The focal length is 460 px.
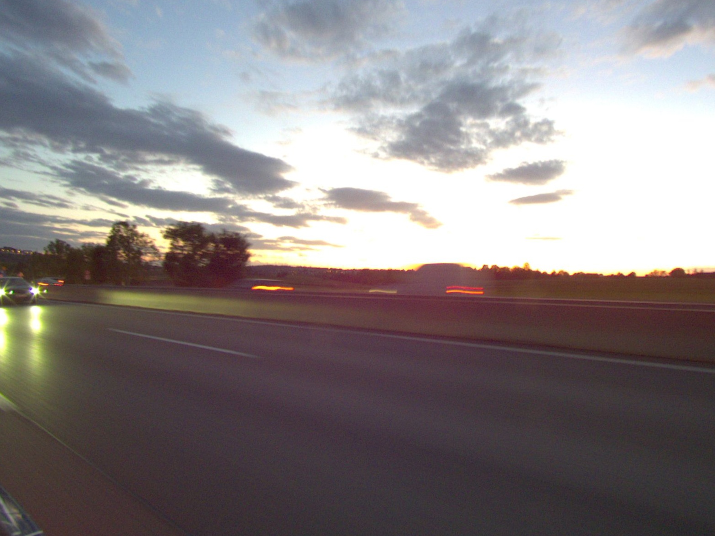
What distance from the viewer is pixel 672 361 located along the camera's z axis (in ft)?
24.3

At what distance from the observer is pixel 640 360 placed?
7.55 meters

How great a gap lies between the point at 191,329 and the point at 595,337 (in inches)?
393

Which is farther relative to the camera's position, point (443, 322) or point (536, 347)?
point (443, 322)

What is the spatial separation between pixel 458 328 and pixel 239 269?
160 ft

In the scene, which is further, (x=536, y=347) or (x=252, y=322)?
(x=252, y=322)

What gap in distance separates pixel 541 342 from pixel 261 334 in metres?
6.49

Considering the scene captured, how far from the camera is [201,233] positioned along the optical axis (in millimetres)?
63610

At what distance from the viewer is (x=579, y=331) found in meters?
8.71

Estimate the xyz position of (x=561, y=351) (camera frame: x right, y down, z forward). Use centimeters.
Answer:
(376, 149, 842)

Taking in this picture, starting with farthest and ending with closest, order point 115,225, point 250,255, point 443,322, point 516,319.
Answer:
point 115,225, point 250,255, point 443,322, point 516,319

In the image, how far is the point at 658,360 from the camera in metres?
7.47

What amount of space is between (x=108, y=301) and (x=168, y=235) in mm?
43659

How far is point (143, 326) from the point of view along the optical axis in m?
13.5

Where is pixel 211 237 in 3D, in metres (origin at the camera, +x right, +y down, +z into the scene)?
(-20.59, -4.13, 64.73)

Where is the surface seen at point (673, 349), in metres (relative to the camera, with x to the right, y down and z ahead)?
(5.28, 1.32, 7.62)

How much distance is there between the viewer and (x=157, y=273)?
3009 inches

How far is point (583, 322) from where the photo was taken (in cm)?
869

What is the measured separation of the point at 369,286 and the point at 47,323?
2560 cm

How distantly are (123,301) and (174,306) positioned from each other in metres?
5.15

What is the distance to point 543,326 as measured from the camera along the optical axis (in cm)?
915

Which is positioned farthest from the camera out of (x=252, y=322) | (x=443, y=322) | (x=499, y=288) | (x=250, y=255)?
(x=250, y=255)

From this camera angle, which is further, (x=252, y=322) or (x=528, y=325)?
(x=252, y=322)
